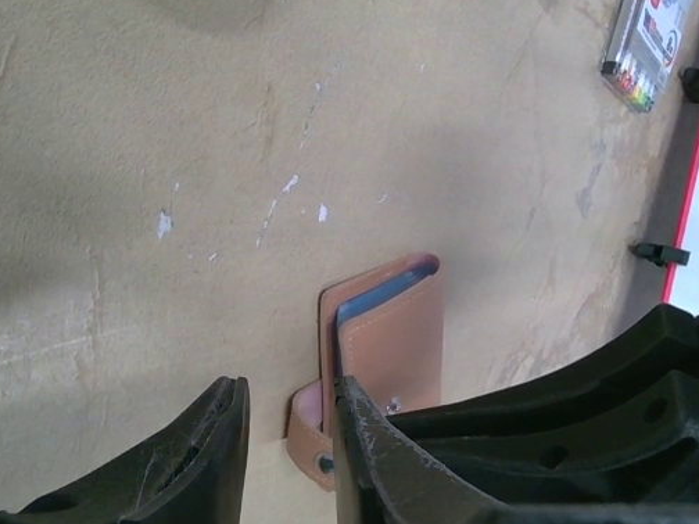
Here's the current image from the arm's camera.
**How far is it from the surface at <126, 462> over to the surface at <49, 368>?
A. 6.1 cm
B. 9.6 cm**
B

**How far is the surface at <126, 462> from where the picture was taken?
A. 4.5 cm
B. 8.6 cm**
B

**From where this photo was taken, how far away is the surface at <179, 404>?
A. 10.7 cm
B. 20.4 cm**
B

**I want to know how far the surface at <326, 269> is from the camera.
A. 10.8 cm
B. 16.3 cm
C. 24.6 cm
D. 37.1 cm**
C

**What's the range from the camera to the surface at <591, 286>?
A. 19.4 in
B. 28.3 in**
A

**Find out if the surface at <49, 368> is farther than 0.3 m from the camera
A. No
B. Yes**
A

